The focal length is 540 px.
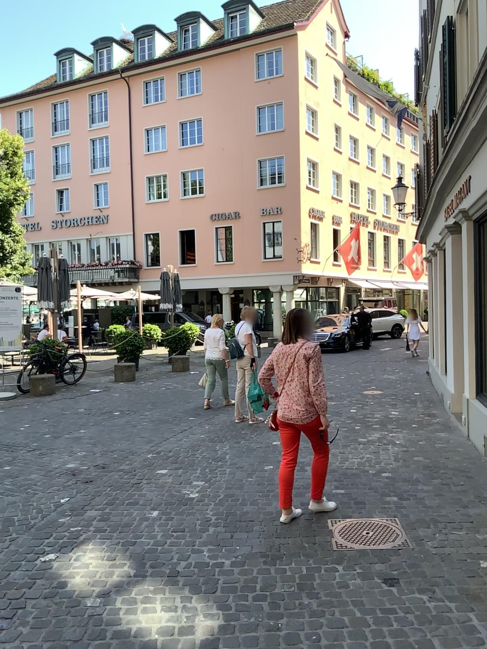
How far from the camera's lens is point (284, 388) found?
4074 millimetres

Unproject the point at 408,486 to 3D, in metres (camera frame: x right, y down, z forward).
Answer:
(1.40, 1.40, 4.62)

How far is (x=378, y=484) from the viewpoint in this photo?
4.71 metres

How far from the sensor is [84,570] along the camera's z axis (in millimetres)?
3371

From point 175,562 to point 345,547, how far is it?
3.60 feet

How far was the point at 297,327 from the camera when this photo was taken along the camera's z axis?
4.15m

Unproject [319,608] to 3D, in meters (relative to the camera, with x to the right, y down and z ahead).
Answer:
(0.39, 1.48, 2.81)

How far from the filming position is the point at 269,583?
3.11 meters

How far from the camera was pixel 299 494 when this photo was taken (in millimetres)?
4535

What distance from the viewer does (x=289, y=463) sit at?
4152 mm

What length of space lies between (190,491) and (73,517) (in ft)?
3.30

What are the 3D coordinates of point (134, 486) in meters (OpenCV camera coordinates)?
(-1.01, 1.50, 4.95)

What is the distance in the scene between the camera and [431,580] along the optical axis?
3061mm

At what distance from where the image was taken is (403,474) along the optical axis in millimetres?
4938
